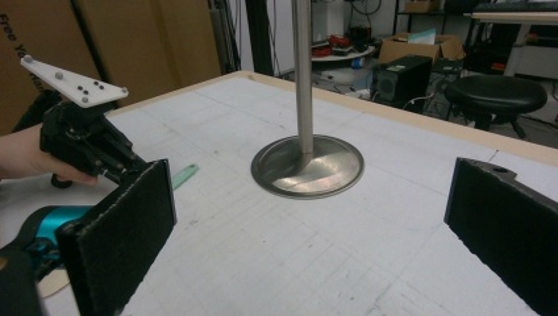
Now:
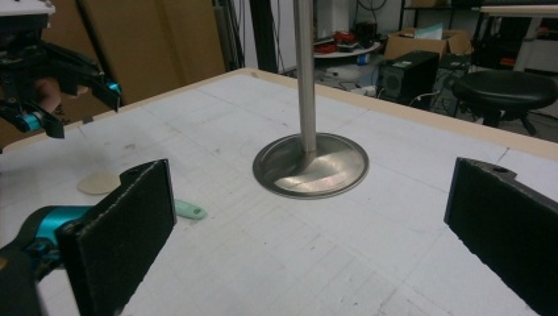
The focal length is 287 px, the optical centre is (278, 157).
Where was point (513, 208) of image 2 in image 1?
on the gripper
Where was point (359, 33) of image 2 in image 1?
[354, 37]
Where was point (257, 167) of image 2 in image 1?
[255, 168]
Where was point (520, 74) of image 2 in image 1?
[510, 79]
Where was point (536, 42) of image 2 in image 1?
[525, 48]
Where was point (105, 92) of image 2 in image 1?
moved
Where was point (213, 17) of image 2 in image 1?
[210, 20]
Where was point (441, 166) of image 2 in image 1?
[434, 167]
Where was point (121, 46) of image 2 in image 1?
[117, 48]
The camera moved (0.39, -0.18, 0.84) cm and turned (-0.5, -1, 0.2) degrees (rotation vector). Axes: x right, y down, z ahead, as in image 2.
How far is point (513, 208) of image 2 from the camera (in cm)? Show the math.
Match in image 1: it moves with the camera, so can't triangulate
Estimated depth ≈ 6.8 cm
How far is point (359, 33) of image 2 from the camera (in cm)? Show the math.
Match in image 1: (354, 37)
Lens distortion: small
With the camera's turn undone = (354, 37) rotated by (0.5, 1, -0.2) degrees = (359, 33)
Disparity in x = 359 - 359 = 0 px, too small to triangulate
Estimated depth ≈ 318.0 cm
